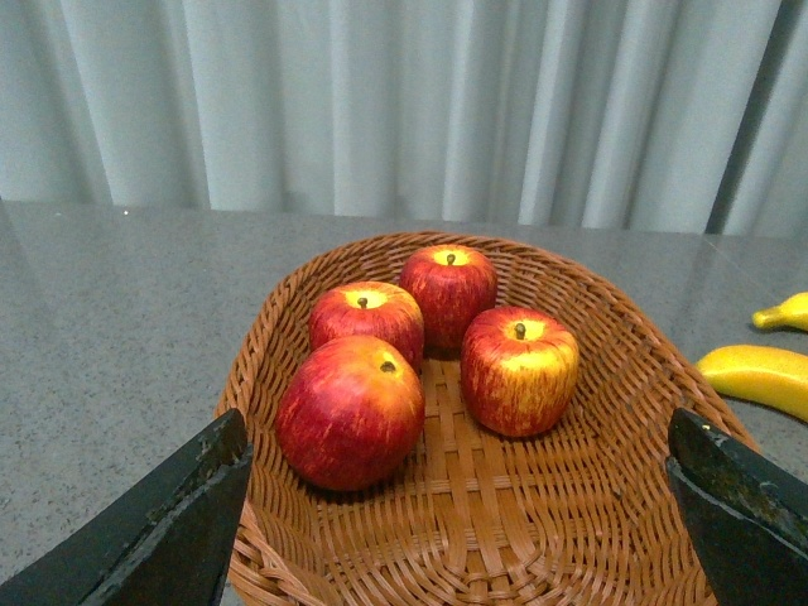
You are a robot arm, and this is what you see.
Q1. you're the gripper. is the apples near <350, 409> less than 6.8 inches from your fingertips? True or false?
A1. True.

